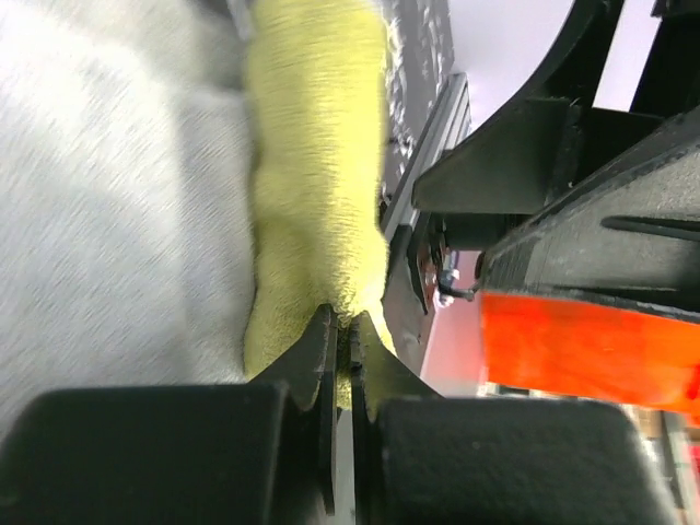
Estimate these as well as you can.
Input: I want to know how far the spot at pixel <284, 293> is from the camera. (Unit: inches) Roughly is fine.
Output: 6 in
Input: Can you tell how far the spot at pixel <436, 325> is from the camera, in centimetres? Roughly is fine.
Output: 46 cm
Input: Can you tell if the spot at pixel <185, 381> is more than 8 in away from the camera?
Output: no
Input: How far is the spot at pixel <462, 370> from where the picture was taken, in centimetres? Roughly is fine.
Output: 61 cm
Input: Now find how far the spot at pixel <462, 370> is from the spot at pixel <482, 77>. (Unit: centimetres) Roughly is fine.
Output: 43 cm
